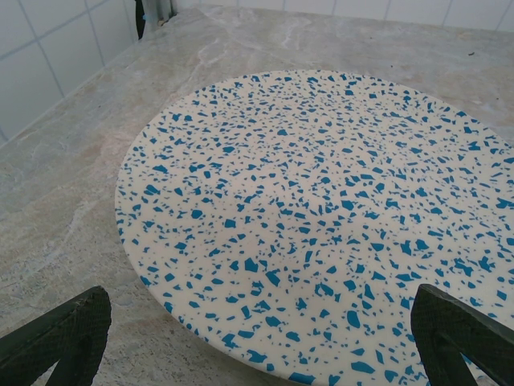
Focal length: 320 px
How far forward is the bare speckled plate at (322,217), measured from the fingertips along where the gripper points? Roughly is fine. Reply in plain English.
The remaining forward travel before the fingers are even with the bare speckled plate at (322,217) is 8 centimeters.

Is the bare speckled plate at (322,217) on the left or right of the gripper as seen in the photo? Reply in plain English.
The lateral correction needed for the bare speckled plate at (322,217) is to the right.

